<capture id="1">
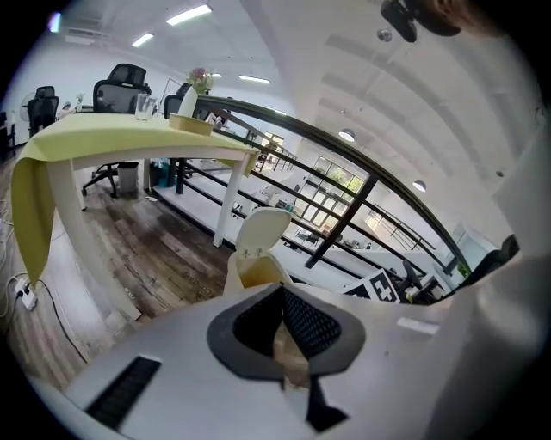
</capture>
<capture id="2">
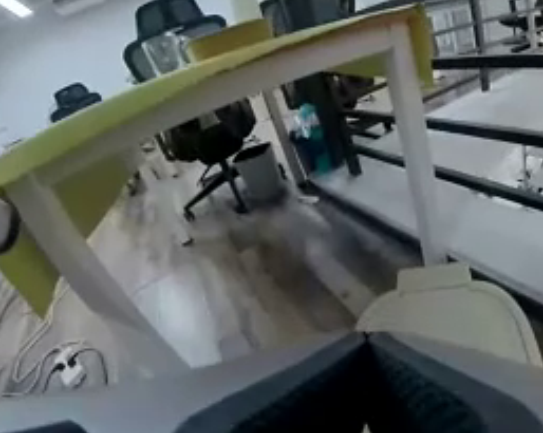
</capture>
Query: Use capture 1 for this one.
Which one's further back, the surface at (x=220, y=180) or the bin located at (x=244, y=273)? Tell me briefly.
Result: The surface at (x=220, y=180) lies farther out.
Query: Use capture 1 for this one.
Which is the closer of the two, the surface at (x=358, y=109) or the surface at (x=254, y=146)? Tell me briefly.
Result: The surface at (x=254, y=146), I think.
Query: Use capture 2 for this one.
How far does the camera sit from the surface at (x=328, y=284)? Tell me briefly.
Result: Estimated at 1064 millimetres.
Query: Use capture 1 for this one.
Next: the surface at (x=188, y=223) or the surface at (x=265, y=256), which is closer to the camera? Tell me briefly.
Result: The surface at (x=265, y=256).
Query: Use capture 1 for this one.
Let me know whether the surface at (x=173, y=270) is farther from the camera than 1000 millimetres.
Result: No
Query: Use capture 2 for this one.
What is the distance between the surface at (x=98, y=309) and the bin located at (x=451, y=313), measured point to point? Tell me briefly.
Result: About 570 millimetres.
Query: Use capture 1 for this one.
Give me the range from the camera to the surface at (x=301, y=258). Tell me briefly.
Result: The depth is 1114 millimetres.
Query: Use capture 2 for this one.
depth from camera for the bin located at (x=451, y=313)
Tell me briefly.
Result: Approximately 347 millimetres.
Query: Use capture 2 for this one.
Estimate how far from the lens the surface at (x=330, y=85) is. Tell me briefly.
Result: Close to 1232 millimetres.
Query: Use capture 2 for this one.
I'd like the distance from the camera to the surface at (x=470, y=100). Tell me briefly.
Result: 1730 millimetres or so.
